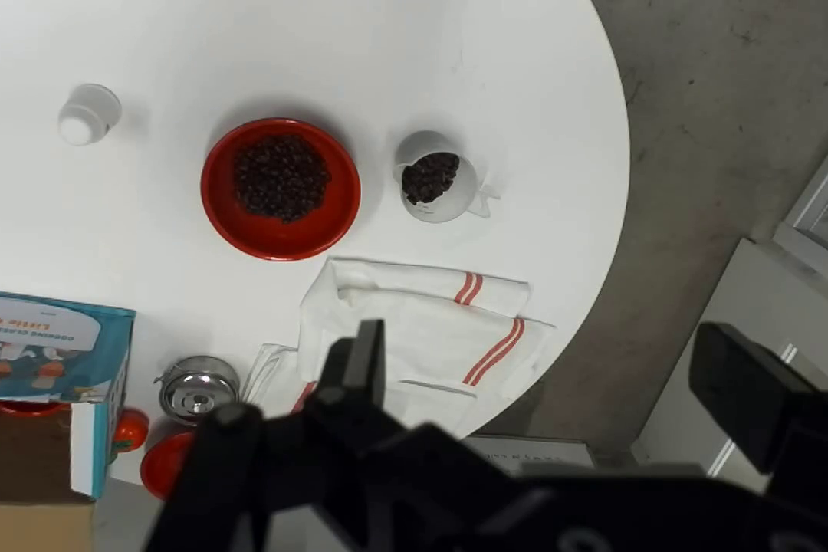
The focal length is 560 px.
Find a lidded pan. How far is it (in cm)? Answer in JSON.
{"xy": [200, 389], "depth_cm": 73.3}
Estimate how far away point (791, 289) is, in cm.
131.5
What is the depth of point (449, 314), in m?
0.709
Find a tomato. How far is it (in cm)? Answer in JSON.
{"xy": [130, 430], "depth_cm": 74.3}
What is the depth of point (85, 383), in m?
0.589
